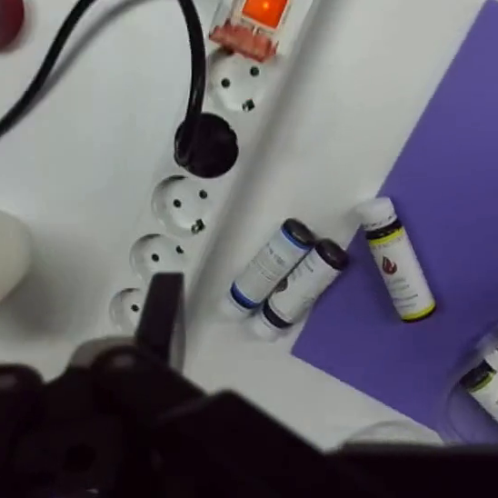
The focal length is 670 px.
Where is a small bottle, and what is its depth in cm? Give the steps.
Pixel: (385, 234)
Edge pixels: (370, 199), (421, 319)
Apparent size = √((421 − 370)² + (319 − 199)²) = 130 px
Physical size ≈ 8.0 cm
Distance = focal length × physical size / apparent size = 670 × 8.0 / 130 = 41.2 cm
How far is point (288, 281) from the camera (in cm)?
42.8
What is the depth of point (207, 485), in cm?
9.0
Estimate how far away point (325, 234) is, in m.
0.432
